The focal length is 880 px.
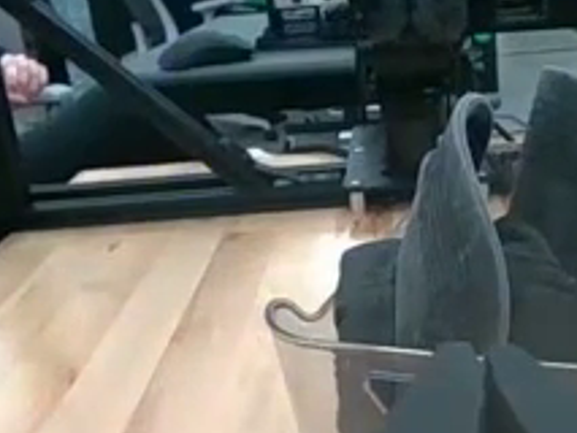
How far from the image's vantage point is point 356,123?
0.92m

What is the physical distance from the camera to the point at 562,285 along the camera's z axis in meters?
0.34

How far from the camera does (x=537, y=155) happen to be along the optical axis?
37.3 centimetres

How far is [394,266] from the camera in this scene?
0.36 m

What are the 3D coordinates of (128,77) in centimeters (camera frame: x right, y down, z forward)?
(-12.9, -11.6, 75.7)

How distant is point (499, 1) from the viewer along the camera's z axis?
575 millimetres

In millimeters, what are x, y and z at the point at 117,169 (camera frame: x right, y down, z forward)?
(-173, -49, 947)

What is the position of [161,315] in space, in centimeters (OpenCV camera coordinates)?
(-8.2, 6.6, 60.1)

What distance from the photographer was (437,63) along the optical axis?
2.331 feet

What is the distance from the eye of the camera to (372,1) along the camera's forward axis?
550 millimetres

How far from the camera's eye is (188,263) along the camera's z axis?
0.68m

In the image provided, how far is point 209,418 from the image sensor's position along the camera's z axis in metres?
0.47
